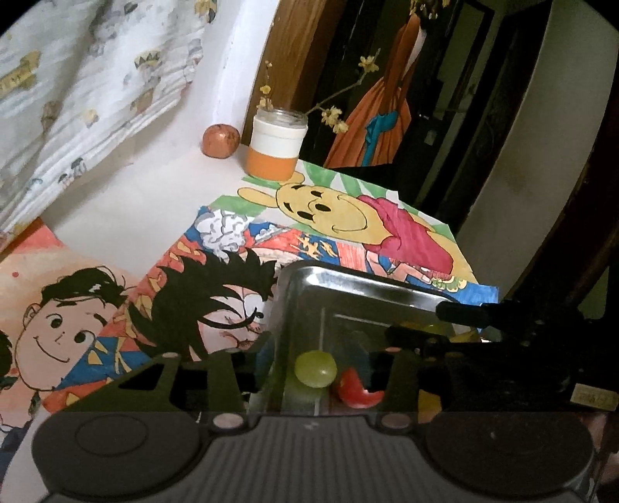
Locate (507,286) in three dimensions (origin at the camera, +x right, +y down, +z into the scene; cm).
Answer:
(76.7, 7.5, 93.3)

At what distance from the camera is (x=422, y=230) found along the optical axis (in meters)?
0.455

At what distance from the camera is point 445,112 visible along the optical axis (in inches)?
74.43

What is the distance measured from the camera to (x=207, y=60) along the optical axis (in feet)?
1.155

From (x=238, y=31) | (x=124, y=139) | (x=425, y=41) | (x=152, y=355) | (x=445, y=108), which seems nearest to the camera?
(x=152, y=355)

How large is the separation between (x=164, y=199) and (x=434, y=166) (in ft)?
7.603

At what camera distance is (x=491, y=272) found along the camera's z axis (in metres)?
1.093

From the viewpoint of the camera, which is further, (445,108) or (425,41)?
(445,108)

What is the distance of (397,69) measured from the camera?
30.66 inches

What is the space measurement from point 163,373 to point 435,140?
202.8cm

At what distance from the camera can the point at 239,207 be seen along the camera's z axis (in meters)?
0.343

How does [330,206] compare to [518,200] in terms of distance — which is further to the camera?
[518,200]

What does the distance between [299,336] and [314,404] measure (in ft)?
0.188

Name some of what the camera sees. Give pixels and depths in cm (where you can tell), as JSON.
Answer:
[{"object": "red fruit", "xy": [357, 389]}, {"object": "jar", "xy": [277, 149], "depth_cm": 39.1}, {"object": "apple", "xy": [220, 139], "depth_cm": 42.0}, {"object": "coloured drawings", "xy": [112, 307], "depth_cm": 17.7}]

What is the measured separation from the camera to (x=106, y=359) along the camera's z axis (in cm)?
14.3

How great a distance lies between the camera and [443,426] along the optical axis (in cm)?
5.2

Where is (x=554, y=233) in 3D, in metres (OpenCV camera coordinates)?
(0.770, -0.110, 0.662)

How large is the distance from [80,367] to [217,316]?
11.1 cm
